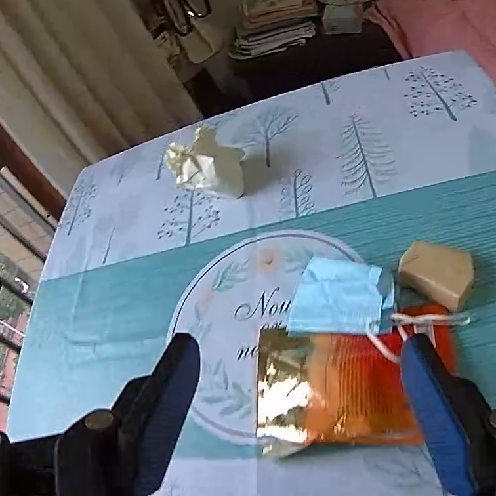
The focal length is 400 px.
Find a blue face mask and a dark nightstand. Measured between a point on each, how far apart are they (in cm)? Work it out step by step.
Blue face mask: at (340, 297), depth ~ 31.4 cm
Dark nightstand: at (325, 57), depth ~ 102.2 cm
Difference across the image ~ 53.6 cm
Depth difference = 102.2 - 31.4 = 70.8 cm
Distance = sqrt(difference across the image**2 + depth difference**2) = sqrt(53.6**2 + 70.8**2) = 88.8 cm
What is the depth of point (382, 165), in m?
0.417
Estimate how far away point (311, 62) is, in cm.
103.7
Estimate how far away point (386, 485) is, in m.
0.235
